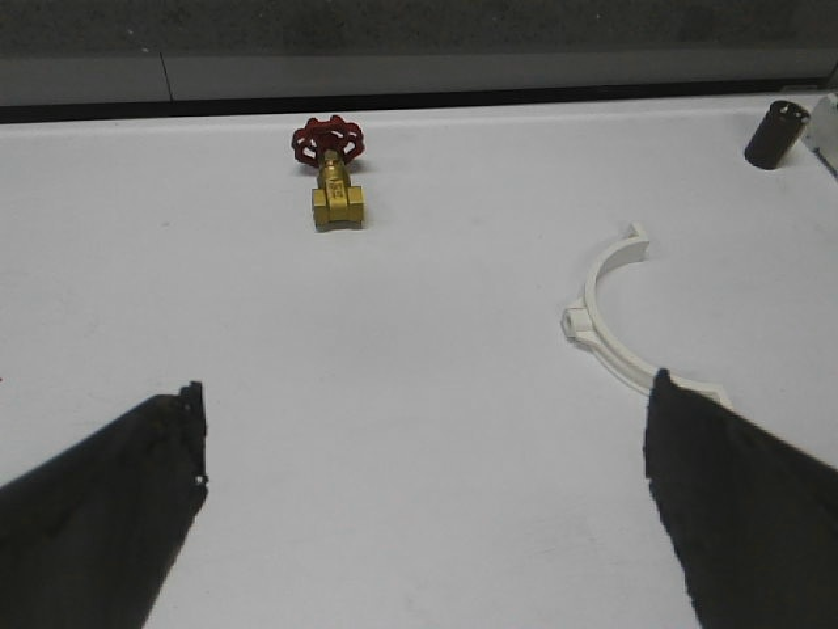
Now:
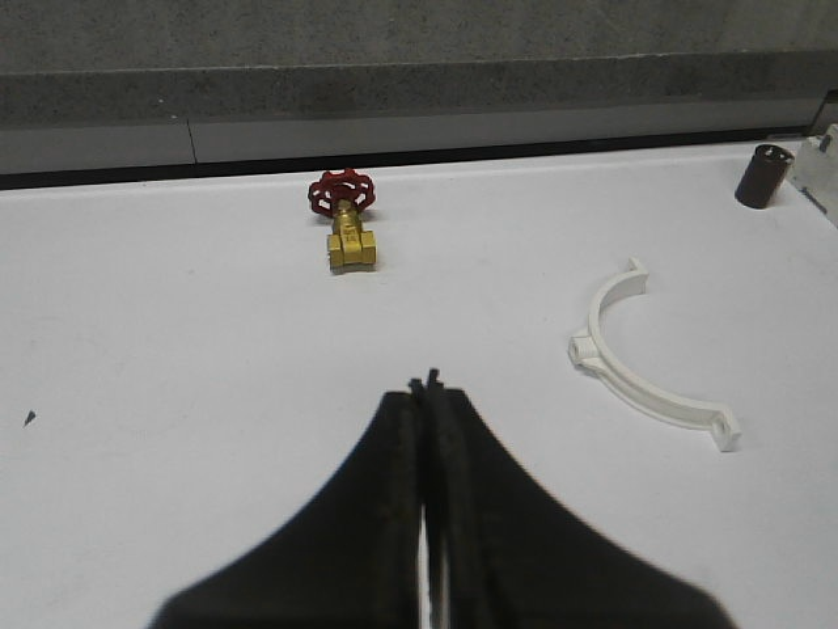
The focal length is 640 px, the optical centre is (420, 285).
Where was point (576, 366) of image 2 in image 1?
[569, 338]
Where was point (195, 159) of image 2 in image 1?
[171, 96]
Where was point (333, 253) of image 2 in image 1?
[318, 209]
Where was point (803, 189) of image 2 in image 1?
[815, 149]
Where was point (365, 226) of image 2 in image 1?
[353, 179]
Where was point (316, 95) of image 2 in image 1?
[302, 30]
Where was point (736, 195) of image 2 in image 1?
[745, 154]
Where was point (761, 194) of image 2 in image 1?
[772, 154]
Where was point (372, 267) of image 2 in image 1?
[359, 225]
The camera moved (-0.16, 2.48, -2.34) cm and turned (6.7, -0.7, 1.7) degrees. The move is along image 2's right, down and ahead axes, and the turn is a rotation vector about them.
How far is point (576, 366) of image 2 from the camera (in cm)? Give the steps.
Same point in image 1: (569, 338)
Lens distortion: small
Without the rotation = (569, 338) rotated by (-6.7, 0.7, -1.7) degrees = (582, 410)
Shift in y = 410 - 366 = 44 px
Pixels from centre = 410 - 285 = 125 px
Depth = (focal length × move down - pixels from centre × move ahead) / shift = (640 × 2.48 - 125 × (-2.34)) / 44 = (1587.2 - (-292.5)) / 44 = 1879.7 / 44 = 42.7 cm
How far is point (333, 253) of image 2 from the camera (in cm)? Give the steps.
Same point in image 1: (318, 209)
Lens distortion: small
Without the rotation = (318, 209) rotated by (-6.7, 0.7, -1.7) degrees = (326, 287)
Shift in y = 287 - 253 = 34 px
Pixels from centre = 287 - 285 = 2 px
Depth = (focal length × move down - pixels from centre × move ahead) / shift = (640 × 2.48 - 2 × (-2.34)) / 34 = (1587.2 - (-4.68)) / 34 = 1591.88 / 34 = 46.8 cm
